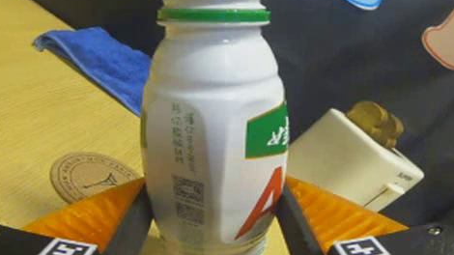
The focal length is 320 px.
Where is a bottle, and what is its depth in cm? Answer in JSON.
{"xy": [215, 128], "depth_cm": 9.8}
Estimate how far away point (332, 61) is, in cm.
50.8
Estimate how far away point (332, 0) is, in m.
0.490
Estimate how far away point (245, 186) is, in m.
0.109
